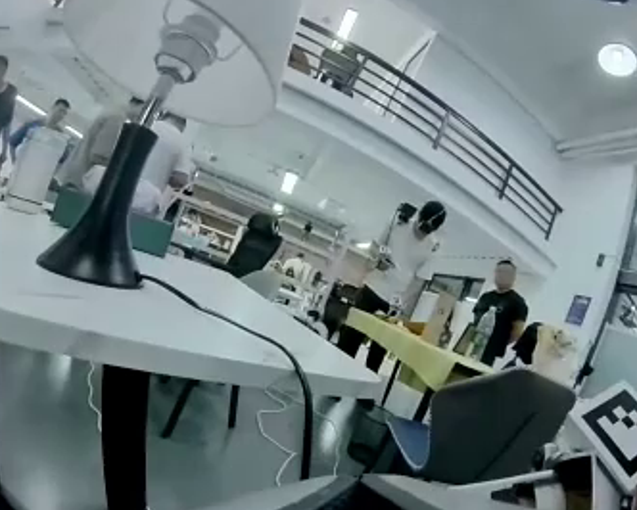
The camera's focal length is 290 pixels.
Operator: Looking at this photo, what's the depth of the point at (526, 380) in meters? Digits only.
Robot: 0.55
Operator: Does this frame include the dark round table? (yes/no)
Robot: no
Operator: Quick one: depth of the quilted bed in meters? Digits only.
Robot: not visible
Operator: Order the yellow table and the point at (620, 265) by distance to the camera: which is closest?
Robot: yellow table
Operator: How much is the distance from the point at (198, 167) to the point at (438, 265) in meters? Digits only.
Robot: 5.26
